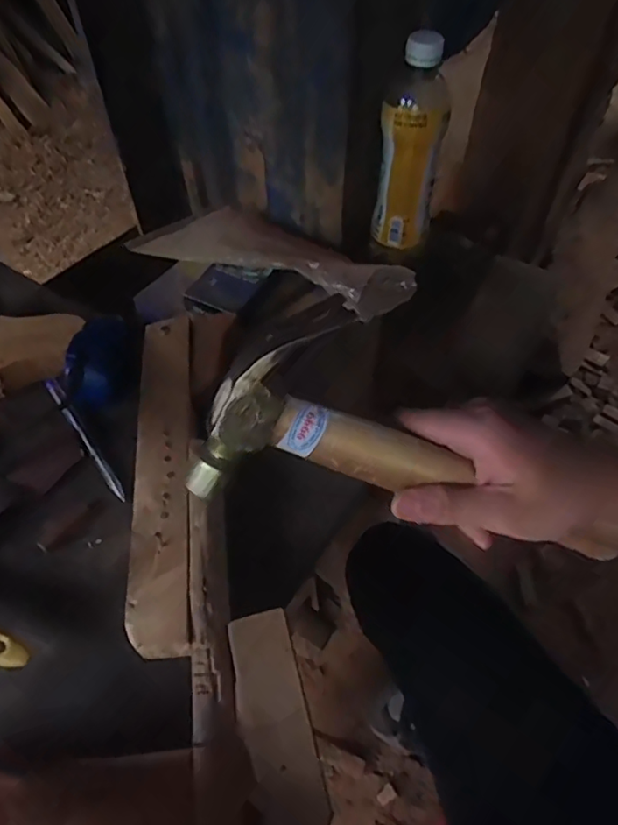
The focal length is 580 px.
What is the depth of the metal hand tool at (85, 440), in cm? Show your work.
Edge pixels: (51, 379), (122, 502)
True size across the line of sight ≈ 11.5 cm
Apparent size = √((122 - 51)² + (502 - 379)²) = 142 px
Distance from the camera = focal length × true size / apparent size = 580 × 11.5 / 142 = 47.0 cm
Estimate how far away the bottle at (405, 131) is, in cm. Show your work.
Edge pixels: (425, 29), (397, 260)
True size across the line of sight ≈ 21.7 cm
Apparent size = √((425 - 397)² + (260 - 29)²) = 233 px
Distance from the camera = focal length × true size / apparent size = 580 × 21.7 / 233 = 54.0 cm
